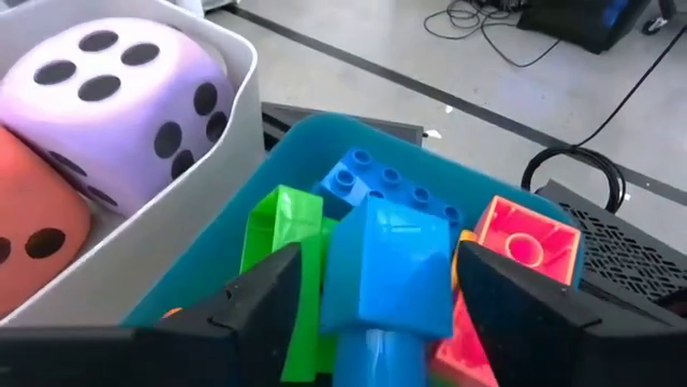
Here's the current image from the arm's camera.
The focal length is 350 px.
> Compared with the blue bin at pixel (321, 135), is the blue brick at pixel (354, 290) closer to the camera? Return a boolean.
True
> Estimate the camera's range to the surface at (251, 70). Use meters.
0.160 m
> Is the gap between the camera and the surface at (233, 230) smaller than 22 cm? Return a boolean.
True
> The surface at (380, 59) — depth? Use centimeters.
167.3 cm
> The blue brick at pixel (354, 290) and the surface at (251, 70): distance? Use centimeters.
11.8 cm
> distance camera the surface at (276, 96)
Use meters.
1.514 m
